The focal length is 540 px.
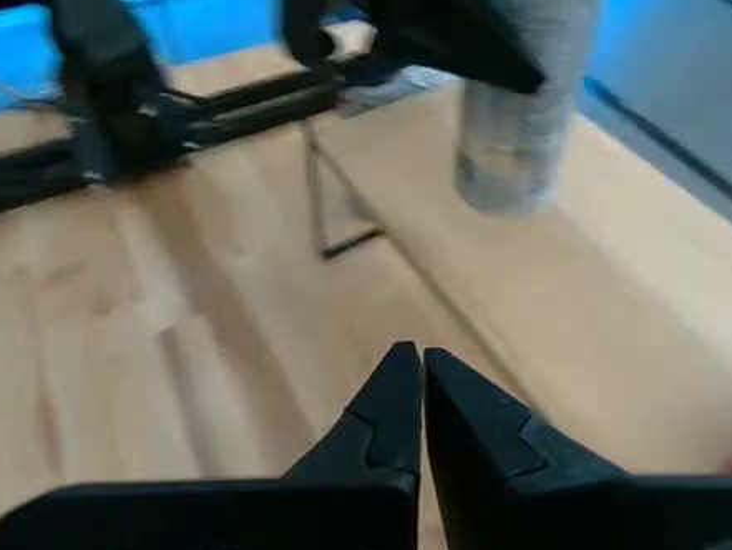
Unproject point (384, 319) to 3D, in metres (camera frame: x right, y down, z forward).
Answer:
(0.017, 0.040, 0.483)

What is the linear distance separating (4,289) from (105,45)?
0.245 metres

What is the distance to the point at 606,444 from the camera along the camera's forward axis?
0.260 metres

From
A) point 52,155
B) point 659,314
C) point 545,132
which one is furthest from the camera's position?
point 52,155

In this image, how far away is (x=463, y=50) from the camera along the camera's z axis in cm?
23.3

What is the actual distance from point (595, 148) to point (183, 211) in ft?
1.324

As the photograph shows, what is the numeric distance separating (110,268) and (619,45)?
2.461 meters

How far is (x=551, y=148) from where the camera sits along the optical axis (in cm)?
26.5

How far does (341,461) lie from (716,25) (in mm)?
3069

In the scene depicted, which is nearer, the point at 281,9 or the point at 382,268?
the point at 281,9

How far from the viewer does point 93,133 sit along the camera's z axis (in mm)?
597

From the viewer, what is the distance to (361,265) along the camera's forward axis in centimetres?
52.2

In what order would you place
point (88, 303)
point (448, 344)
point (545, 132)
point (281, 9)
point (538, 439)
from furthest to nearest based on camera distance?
point (88, 303), point (448, 344), point (545, 132), point (281, 9), point (538, 439)

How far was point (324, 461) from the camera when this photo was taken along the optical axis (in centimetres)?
6.2

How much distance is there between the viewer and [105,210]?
1.885ft

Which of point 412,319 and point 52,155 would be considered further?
point 52,155

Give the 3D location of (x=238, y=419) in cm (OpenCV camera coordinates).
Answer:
(-10.1, 11.4, 42.9)

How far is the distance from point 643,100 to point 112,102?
2.097 metres

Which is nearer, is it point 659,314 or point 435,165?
point 659,314

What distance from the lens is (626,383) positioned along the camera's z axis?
280 millimetres

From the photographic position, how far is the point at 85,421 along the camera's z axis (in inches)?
16.92

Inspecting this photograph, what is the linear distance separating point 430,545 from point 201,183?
0.431 m

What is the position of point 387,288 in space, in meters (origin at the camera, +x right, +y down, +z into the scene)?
(0.021, 0.012, 0.504)
